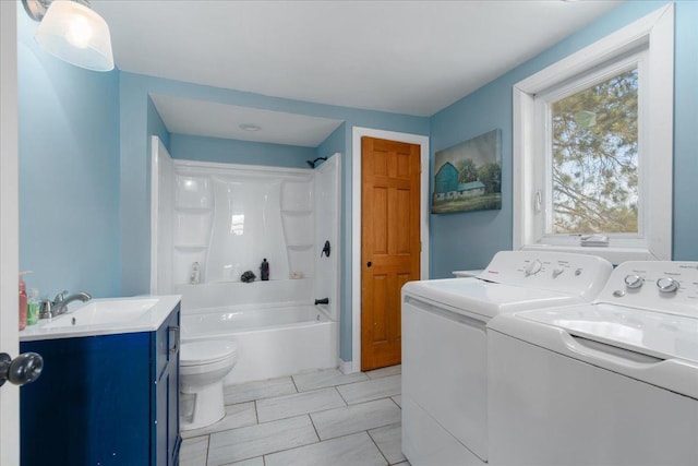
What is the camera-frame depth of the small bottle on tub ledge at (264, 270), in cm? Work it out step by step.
Edge pixels: (264, 258), (265, 281)
True size parallel to the image plane ~ 26.4 cm
Size in the image = sqrt((265 - 264)**2 + (281 - 258)**2) = 23 px
Focal length ~ 310 px
Distance = focal length * true size / size in the image = 310 * 26.4 / 23 = 355.8 cm
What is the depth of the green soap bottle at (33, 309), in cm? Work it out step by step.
Edge pixels: (34, 288), (33, 324)
True size parallel to the image plane ~ 13.7 cm
Size in the image = sqrt((34 - 33)**2 + (324 - 288)**2) = 36 px
Distance = focal length * true size / size in the image = 310 * 13.7 / 36 = 118.0 cm
